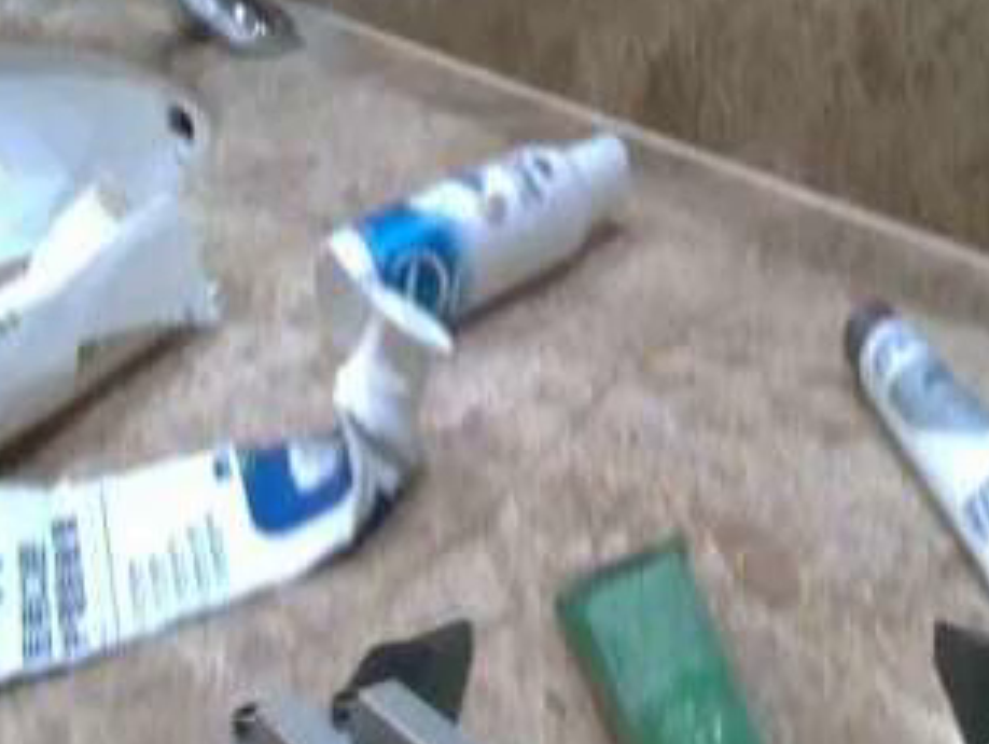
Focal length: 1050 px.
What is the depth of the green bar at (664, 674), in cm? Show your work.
True span ≈ 3.3 cm
Endpoints: (595, 703), (727, 650)
Span in the image = √((727 − 595)² + (703 − 650)²) = 142 px
Depth = focal length × true span ÷ span in the image = 1050 × 3.3 ÷ 142 = 24.4 cm
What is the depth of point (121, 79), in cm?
77.3
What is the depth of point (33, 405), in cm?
33.9
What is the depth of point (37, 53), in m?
0.796
